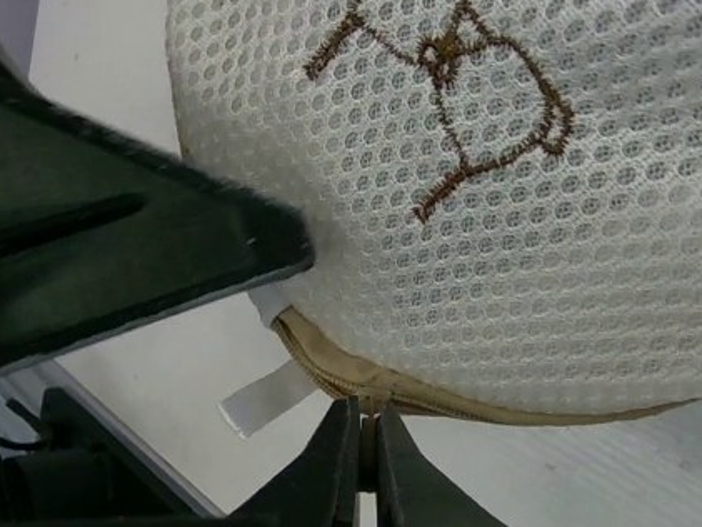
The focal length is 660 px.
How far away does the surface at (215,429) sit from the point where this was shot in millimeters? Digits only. 388
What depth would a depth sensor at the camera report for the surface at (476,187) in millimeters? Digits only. 144
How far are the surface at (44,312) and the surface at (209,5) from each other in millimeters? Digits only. 87
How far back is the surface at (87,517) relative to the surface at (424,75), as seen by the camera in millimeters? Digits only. 266
